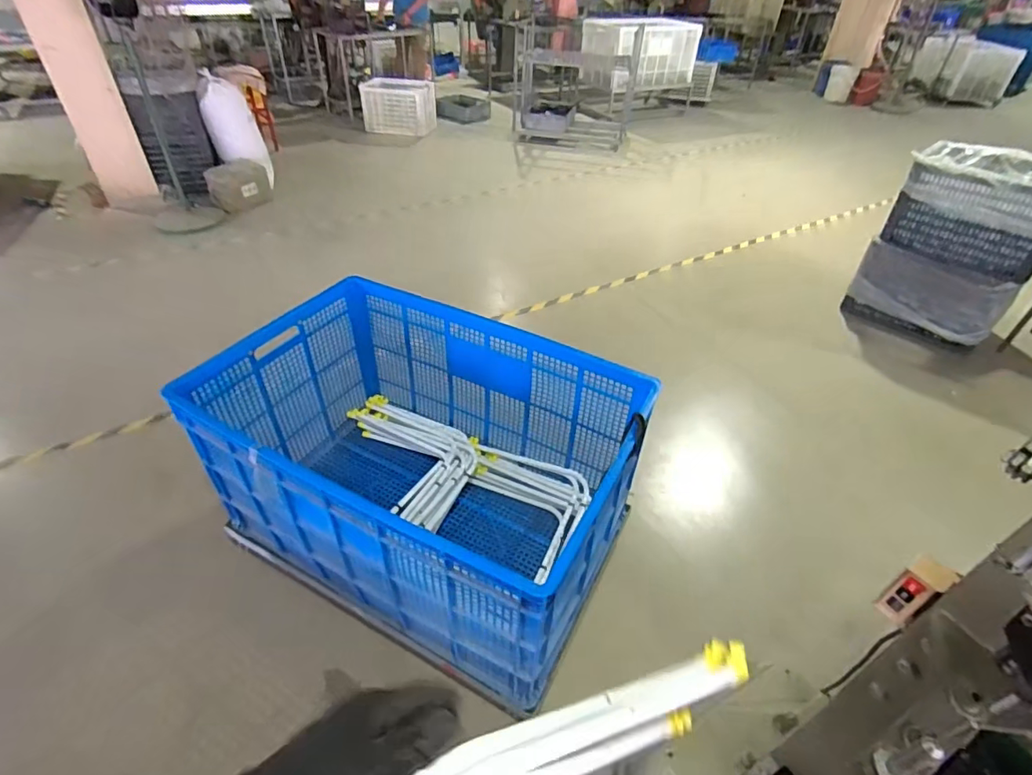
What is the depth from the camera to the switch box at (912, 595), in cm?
74.7
